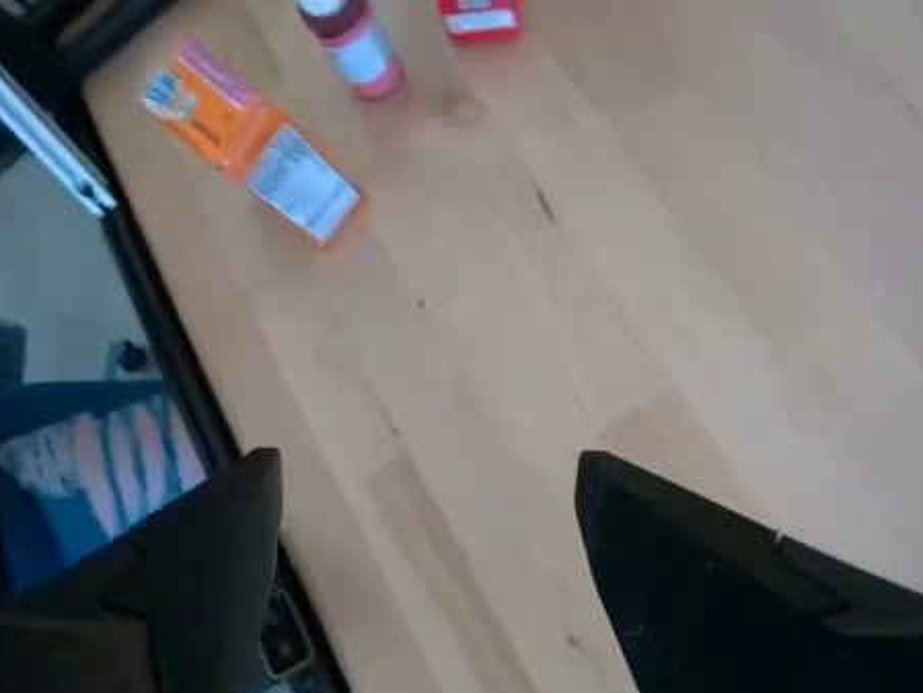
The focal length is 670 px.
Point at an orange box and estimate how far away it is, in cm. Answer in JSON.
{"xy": [237, 130], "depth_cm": 30.2}
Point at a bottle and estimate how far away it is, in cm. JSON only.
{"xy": [356, 58], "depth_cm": 37.7}
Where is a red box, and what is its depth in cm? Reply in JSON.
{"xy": [480, 29], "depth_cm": 38.4}
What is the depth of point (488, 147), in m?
0.390
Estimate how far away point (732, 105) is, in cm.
34.7
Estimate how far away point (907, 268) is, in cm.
31.2
